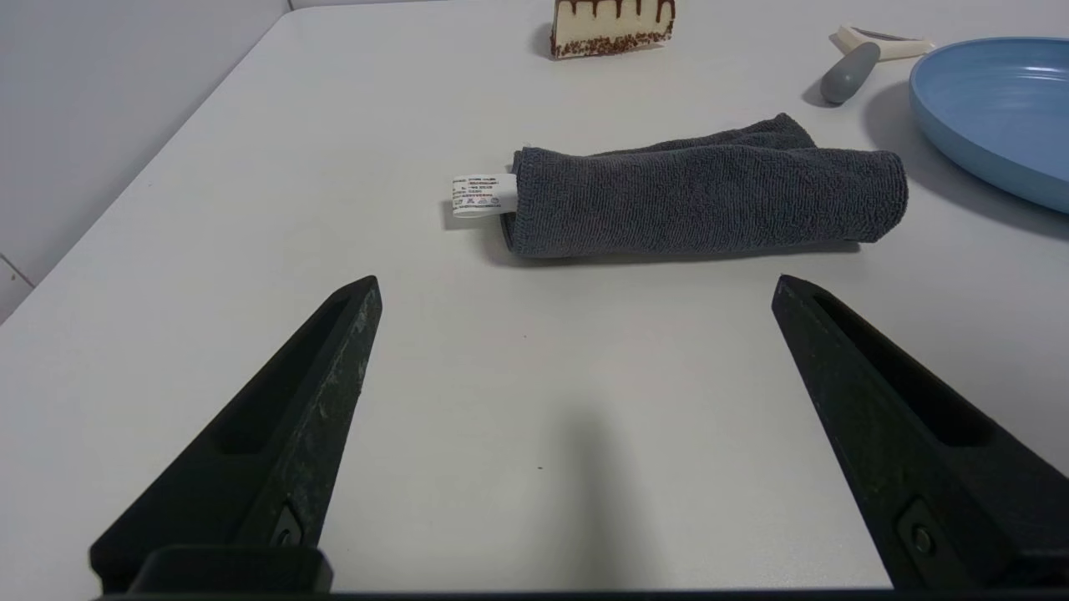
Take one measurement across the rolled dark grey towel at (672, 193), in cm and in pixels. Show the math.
True span ≈ 20.4 cm
Edge pixels: (455, 216), (903, 170)
Apparent span = √((903 − 455)² + (216 − 170)²) = 450 px
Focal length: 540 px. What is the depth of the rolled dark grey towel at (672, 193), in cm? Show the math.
Depth = focal length × true span ÷ apparent span = 540 × 20.4 ÷ 450 = 24.5 cm
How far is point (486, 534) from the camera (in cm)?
16.9
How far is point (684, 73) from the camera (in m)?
0.395
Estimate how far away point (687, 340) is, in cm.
22.0
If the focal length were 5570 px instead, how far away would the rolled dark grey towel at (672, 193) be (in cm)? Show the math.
Depth = focal length × true span ÷ apparent span = 5570 × 20.4 ÷ 450 = 252.5 cm
